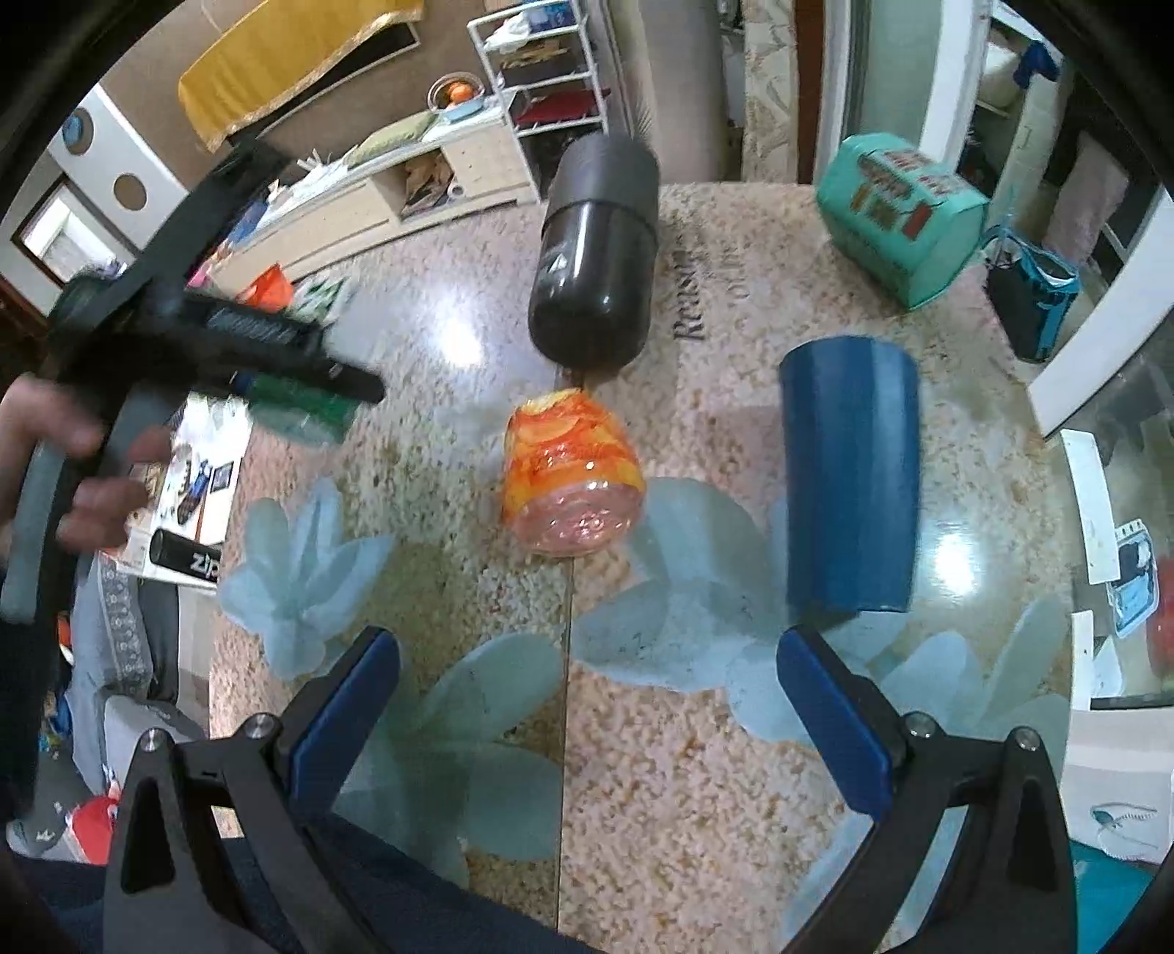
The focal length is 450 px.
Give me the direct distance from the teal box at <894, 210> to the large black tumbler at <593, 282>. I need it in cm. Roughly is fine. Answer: approx. 19 centimetres
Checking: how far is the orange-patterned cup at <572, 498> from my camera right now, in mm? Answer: approx. 181 millimetres
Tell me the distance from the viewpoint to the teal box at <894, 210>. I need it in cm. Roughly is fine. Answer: approx. 18 centimetres
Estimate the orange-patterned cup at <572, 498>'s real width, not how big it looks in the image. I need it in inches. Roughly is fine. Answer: approx. 2 inches
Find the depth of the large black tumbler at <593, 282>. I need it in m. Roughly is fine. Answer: approx. 0.21 metres
